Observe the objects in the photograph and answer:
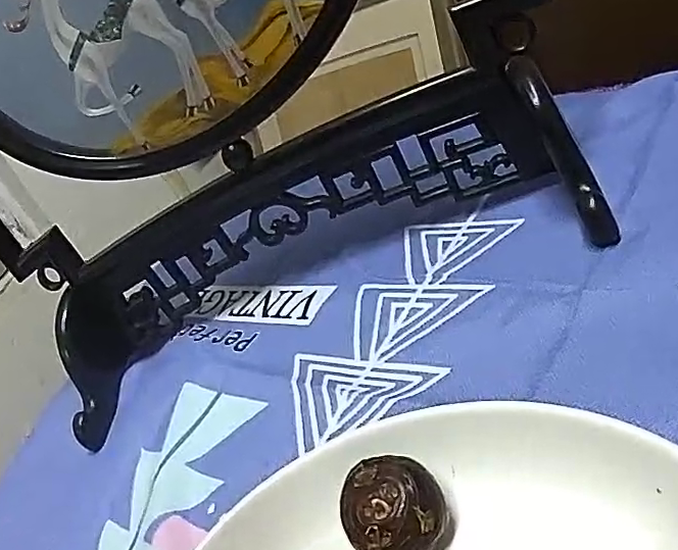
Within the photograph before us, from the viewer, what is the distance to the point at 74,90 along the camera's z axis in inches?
14.63

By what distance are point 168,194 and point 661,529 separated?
1.45 metres

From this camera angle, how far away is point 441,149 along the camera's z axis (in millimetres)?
379

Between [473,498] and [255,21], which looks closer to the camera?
[473,498]

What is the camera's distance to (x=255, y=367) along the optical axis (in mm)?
383

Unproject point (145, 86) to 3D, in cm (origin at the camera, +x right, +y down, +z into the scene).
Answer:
(-12.5, -12.0, 36.8)

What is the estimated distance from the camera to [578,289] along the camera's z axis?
0.30 metres

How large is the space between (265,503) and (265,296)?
224mm

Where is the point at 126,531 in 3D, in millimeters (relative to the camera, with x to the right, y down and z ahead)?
(-134, 138, 337)

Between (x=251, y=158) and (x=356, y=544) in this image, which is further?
(x=251, y=158)

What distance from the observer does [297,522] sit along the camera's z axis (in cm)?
23.8

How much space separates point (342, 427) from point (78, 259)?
0.862 feet

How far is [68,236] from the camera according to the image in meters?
1.33

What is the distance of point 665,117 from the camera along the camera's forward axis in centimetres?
38.2

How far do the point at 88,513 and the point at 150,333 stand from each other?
14.8cm

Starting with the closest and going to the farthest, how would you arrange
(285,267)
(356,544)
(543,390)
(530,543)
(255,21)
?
(530,543) < (356,544) < (543,390) < (255,21) < (285,267)

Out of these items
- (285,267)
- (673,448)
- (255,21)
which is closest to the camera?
(673,448)

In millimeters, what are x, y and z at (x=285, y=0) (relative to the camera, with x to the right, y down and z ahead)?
(-39, -155, 333)

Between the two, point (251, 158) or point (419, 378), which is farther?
point (251, 158)

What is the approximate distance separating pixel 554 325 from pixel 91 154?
0.31 m

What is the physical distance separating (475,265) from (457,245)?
0.03 m

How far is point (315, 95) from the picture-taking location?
132.7 cm

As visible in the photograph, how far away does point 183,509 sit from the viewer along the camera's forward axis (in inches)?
12.54
